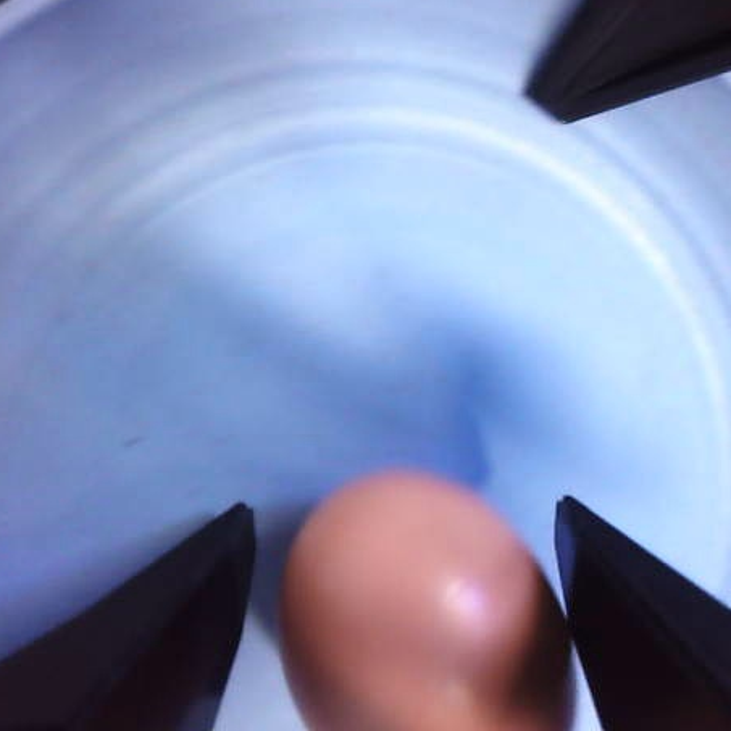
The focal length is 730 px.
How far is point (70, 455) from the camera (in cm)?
13.1
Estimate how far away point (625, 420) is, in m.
0.169
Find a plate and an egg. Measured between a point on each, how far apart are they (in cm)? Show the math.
Plate: at (362, 197), depth ≈ 15.7 cm
Egg: at (412, 618), depth ≈ 9.8 cm
Offset across the image ≈ 6.9 cm
Depth offset = 15.7 - 9.8 = 5.9 cm
Straight-line distance = √(offset across the image² + depth offset²) = √(6.9² + 5.9²) = 9.1 cm
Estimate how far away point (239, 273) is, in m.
0.147
